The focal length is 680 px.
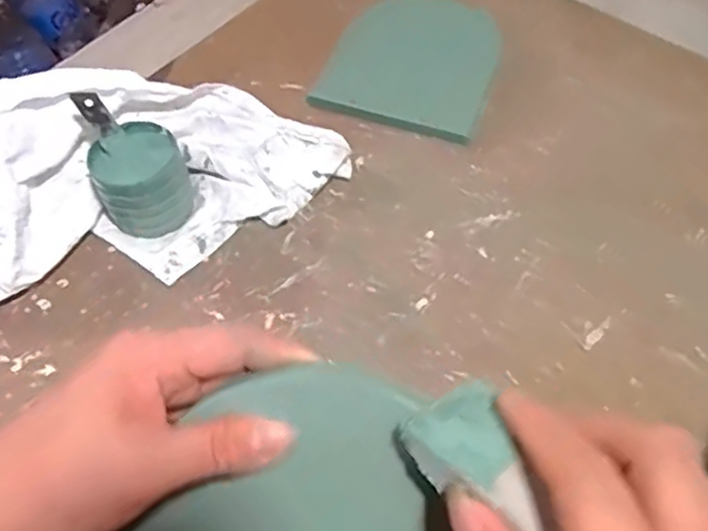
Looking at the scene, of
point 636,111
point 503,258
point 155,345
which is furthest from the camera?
point 636,111

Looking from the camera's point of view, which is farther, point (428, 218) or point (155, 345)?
point (428, 218)

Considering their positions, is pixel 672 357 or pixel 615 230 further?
pixel 615 230

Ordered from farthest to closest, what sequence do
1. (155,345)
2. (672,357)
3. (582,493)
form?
1. (672,357)
2. (155,345)
3. (582,493)

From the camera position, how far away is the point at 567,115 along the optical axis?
60.7 centimetres

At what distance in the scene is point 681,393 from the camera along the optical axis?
45.8cm

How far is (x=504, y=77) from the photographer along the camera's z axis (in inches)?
24.60

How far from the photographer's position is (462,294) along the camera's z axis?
508 mm

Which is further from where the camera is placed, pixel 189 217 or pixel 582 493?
pixel 189 217

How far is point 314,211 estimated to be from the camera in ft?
1.812

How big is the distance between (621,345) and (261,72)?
1.334 ft

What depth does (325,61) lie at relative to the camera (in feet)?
2.180

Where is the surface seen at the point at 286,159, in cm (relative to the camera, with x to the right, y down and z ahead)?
(-5.6, -8.8, 57.4)

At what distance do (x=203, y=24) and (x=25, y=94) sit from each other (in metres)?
0.269

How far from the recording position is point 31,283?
50.7cm

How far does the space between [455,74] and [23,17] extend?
3.665 ft

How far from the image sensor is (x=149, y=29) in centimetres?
72.0

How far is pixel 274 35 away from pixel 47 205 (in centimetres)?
28.2

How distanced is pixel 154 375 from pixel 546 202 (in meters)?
0.405

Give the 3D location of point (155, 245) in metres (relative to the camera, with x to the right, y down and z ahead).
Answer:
(-0.155, -0.015, 0.540)

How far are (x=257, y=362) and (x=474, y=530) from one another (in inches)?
3.75

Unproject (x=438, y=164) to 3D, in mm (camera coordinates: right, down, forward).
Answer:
(72, -86, 581)

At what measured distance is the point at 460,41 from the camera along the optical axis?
64.1 centimetres
